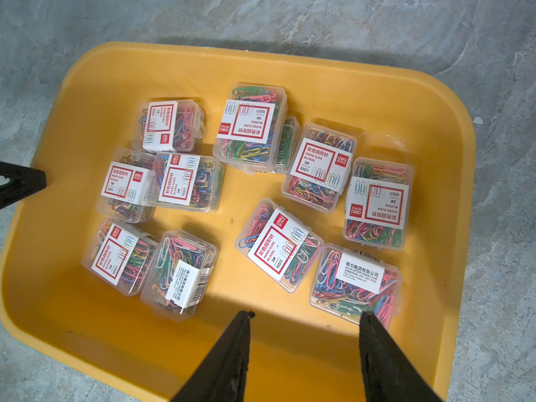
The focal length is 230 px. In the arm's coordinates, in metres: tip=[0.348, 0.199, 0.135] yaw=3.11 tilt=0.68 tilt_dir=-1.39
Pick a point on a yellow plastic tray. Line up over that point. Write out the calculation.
Yellow plastic tray: at (64, 312)
Going straight down, the gripper lands at: (322, 282)
Gap right in the picture ≈ -0.244 m
Gap up in the picture ≈ -0.032 m
Picture right, in the arm's axes = (cos(yaw), sin(yaw)) = (cos(3.11), sin(3.11)) = (-1.000, 0.032)
Picture up, in the arm's axes = (-sin(yaw), cos(yaw)) = (-0.032, -1.000)
Move = gap right × picture right + gap up × picture up = -0.244 × (-1.000, 0.032) + (-0.032) × (-0.032, -1.000) = (0.245, 0.024) m
New position = tip + move = (0.348, 0.199) + (0.245, 0.024) = (0.593, 0.223) m
Distance to move = √(0.245² + 0.024²) = 0.246 m
Lined up before the move (within 0.02 m)? 0.246 ≥ 0.02, so no
